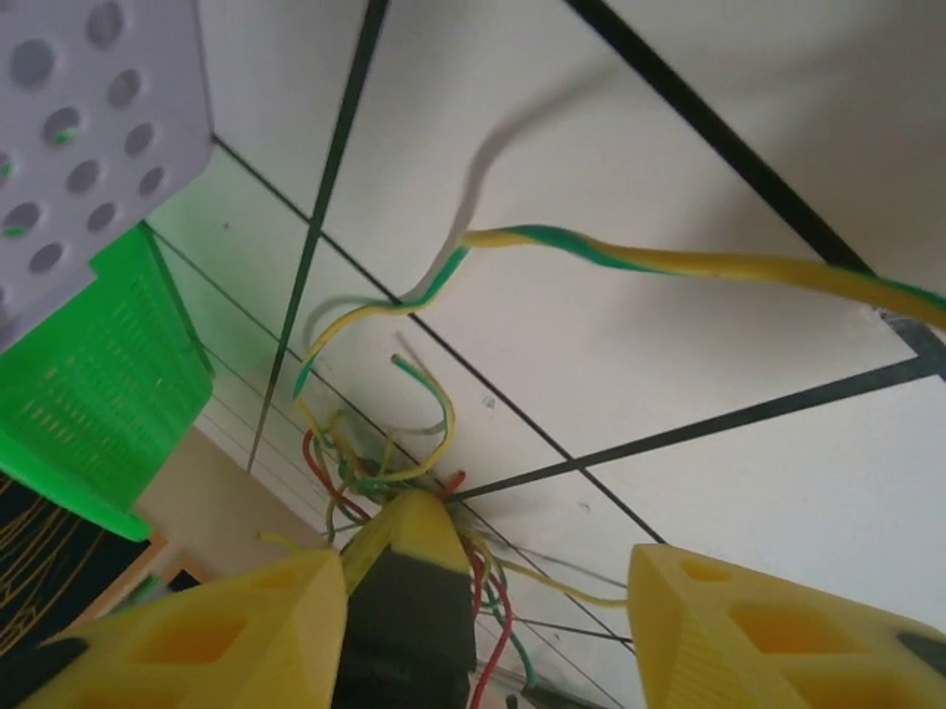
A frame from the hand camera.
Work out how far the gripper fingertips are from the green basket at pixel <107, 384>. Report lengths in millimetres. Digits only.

226

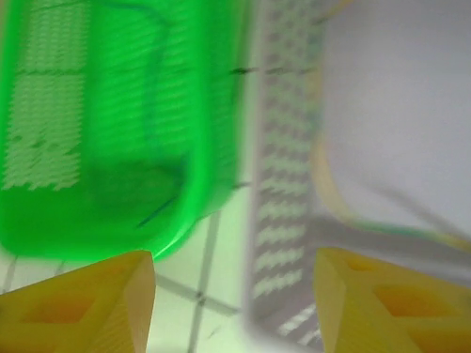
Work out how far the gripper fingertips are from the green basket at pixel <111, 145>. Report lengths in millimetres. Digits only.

336

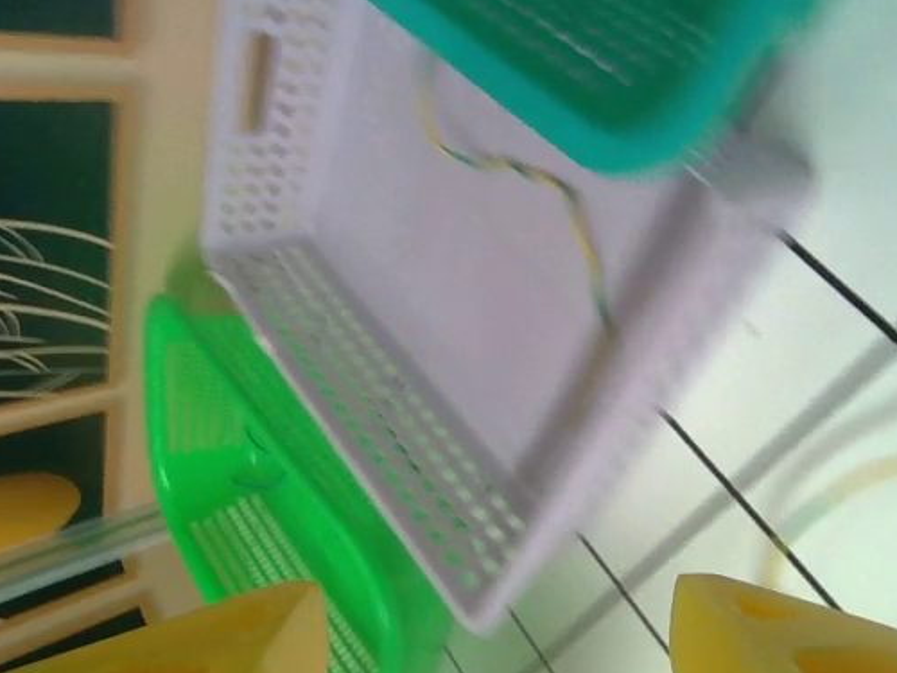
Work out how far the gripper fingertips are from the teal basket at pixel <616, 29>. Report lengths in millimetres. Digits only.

222

